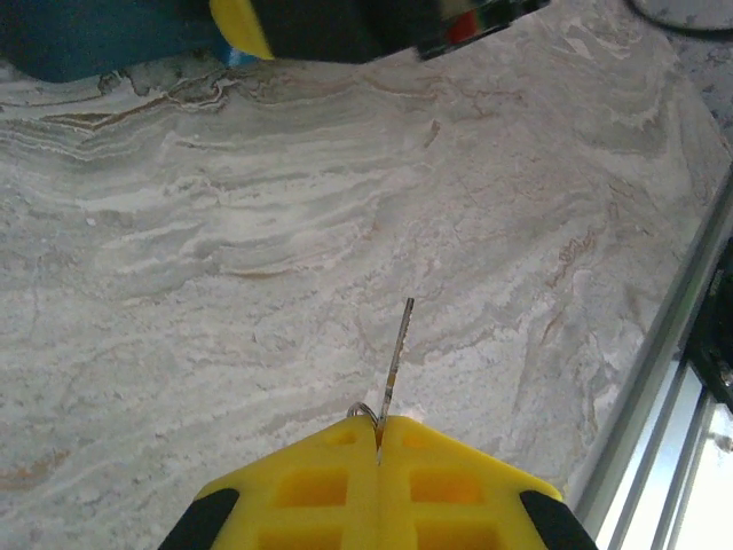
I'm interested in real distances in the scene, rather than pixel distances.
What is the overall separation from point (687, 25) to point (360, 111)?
0.573 meters

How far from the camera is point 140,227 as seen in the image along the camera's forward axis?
6.23 inches

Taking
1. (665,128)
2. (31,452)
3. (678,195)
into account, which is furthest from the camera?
(665,128)

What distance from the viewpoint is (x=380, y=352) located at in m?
0.196

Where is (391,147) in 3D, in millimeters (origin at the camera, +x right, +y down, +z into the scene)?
(10, -67, 235)

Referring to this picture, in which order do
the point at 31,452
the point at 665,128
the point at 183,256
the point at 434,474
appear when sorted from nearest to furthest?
the point at 434,474
the point at 31,452
the point at 183,256
the point at 665,128

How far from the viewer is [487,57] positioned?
0.310m

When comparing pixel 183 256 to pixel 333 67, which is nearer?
pixel 183 256

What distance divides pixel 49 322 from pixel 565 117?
0.350m

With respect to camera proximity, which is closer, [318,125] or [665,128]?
[318,125]

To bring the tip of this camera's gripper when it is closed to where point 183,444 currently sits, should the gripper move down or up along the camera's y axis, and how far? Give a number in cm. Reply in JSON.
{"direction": "down", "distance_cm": 2.0}

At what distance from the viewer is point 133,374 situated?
0.473 feet

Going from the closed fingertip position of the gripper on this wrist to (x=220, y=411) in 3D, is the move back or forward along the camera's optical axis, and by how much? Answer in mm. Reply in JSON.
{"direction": "forward", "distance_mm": 62}

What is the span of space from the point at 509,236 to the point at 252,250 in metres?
0.156

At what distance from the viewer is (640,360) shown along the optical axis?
0.996 ft

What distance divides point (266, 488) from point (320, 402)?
0.368 feet

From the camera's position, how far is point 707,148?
0.495m

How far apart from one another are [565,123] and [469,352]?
21.8 cm

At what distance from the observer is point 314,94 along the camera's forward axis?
0.218 m

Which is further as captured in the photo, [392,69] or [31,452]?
[392,69]

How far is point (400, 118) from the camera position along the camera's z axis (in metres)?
0.246

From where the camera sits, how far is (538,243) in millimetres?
279

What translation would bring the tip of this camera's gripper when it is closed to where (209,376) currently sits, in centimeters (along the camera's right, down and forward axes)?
(-5.8, 0.0, 6.3)

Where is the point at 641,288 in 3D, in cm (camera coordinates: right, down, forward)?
(20.1, 0.9, 33.1)

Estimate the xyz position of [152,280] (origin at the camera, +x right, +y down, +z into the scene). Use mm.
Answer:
(-76, 2, 155)

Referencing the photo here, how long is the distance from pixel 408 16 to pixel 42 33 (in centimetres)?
11.5

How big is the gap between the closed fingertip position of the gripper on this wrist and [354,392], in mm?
92
